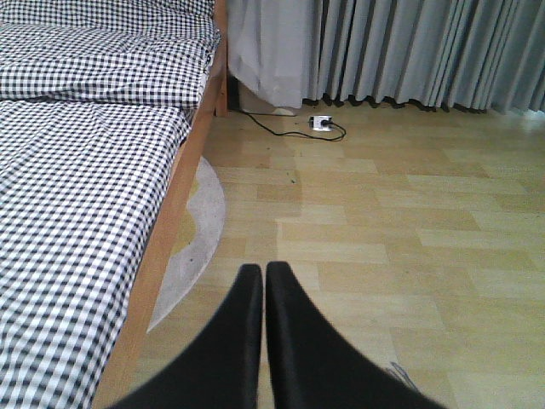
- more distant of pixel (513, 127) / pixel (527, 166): pixel (513, 127)
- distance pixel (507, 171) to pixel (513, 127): 0.54 m
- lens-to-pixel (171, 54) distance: 1.21 m
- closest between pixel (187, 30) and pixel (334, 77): pixel (187, 30)
